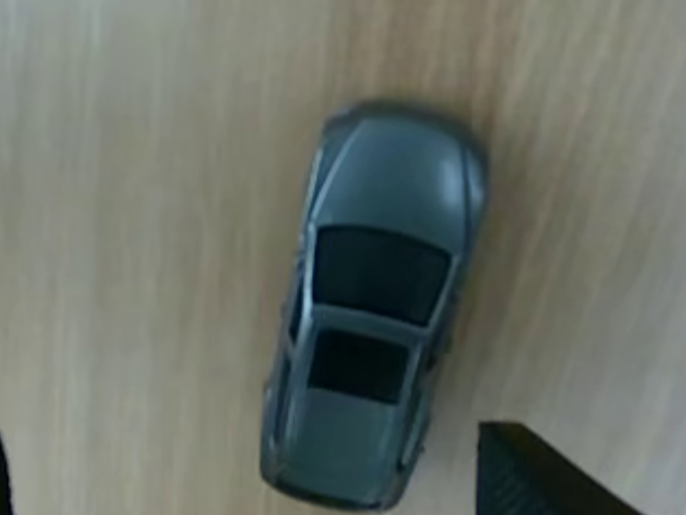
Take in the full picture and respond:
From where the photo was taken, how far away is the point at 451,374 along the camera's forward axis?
147 millimetres

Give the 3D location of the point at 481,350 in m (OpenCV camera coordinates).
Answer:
(0.023, 0.016, 0.144)

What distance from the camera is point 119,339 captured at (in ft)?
0.51

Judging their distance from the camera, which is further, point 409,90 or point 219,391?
point 219,391

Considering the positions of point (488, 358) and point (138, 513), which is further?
point (138, 513)

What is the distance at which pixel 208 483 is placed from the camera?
16.2 centimetres

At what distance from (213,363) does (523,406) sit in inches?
2.17

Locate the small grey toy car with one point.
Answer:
(370,304)

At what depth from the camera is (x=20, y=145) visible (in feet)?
0.48

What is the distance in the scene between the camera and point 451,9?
0.418 feet

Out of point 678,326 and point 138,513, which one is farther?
point 138,513

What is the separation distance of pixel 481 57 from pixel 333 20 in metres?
0.02

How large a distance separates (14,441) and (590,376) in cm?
11.0

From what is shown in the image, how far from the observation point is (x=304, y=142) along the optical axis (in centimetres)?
13.8

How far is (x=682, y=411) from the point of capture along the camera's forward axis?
14.1 cm

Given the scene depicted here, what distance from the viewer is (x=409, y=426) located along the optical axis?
0.433ft

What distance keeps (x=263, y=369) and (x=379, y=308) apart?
37mm

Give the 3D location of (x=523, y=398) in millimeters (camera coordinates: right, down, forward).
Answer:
(31, 24, 146)
